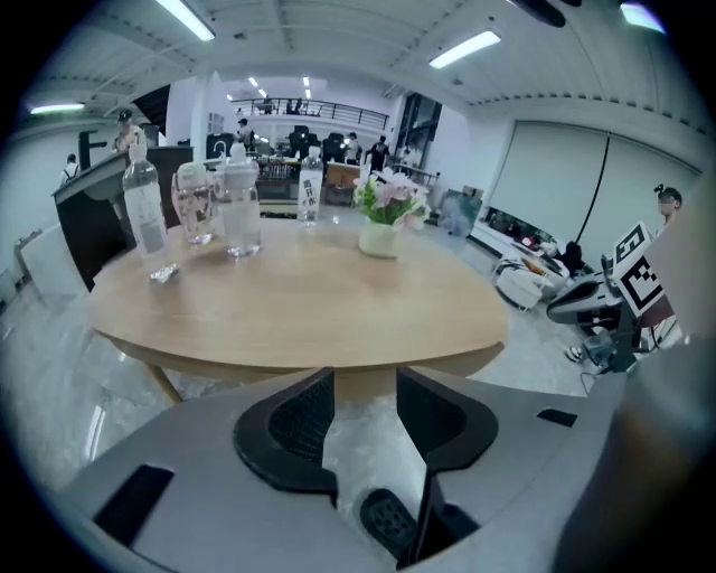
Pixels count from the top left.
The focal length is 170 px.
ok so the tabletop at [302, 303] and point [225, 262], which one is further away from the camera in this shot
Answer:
point [225, 262]
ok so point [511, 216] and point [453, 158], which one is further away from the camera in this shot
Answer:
point [453, 158]
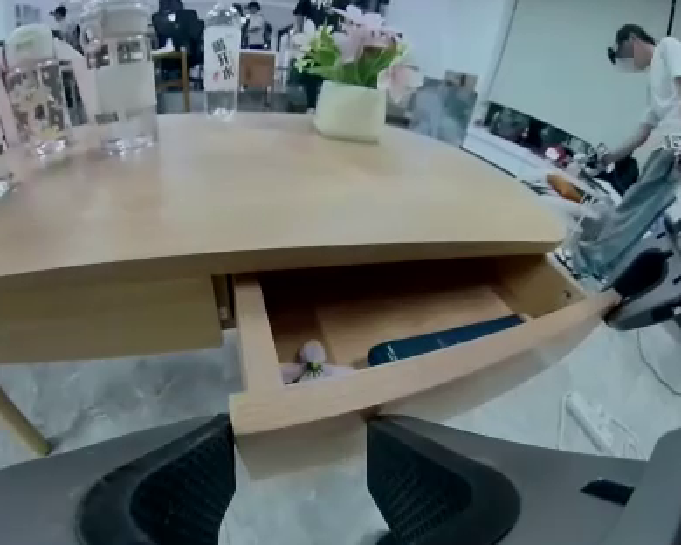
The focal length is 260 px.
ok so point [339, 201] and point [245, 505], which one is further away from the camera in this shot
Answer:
point [245, 505]
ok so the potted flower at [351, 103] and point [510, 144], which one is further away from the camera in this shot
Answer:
point [510, 144]
